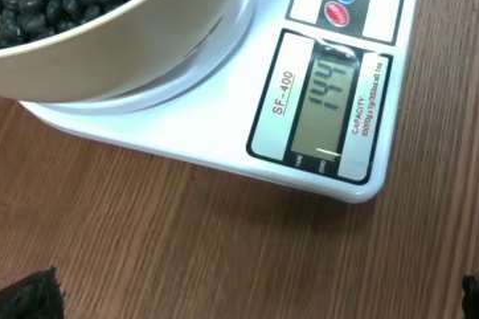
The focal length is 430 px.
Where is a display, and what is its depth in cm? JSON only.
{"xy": [316, 140], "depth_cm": 19.4}
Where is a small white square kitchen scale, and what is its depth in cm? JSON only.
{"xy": [273, 110], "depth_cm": 19.8}
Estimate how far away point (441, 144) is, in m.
0.207
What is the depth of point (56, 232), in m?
0.211
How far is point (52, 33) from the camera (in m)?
0.183
